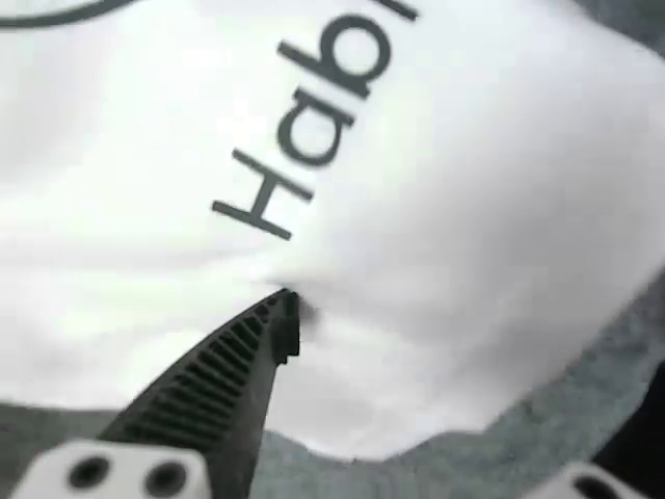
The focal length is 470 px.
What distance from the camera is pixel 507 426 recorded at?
154 millimetres

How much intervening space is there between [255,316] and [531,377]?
0.280ft

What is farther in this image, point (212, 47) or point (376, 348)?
point (376, 348)

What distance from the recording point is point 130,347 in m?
0.147

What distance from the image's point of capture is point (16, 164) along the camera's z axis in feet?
0.385

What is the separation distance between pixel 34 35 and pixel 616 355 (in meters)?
0.169

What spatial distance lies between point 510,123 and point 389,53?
0.031 m

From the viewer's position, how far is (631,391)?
5.64 inches

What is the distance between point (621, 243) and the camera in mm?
117

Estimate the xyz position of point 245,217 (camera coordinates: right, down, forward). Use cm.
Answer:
(-2.1, -0.7, 12.1)

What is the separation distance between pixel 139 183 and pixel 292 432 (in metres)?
0.097

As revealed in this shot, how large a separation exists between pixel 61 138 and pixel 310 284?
7.1 cm

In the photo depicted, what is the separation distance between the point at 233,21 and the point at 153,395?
0.077 meters

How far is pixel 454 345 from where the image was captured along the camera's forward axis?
0.449 ft

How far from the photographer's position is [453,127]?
10.6 cm

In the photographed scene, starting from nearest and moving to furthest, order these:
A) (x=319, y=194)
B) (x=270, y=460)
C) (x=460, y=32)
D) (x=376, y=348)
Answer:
(x=460, y=32) < (x=319, y=194) < (x=376, y=348) < (x=270, y=460)

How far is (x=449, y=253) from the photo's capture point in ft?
0.399

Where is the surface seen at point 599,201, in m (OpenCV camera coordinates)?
(0.064, -0.010, 0.112)

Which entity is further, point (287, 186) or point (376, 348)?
point (376, 348)

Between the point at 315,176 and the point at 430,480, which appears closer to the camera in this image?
the point at 315,176

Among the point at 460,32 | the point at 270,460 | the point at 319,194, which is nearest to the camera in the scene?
the point at 460,32

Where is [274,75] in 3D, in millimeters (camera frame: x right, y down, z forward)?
(-11, -37, 103)

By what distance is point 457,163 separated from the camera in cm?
11.0
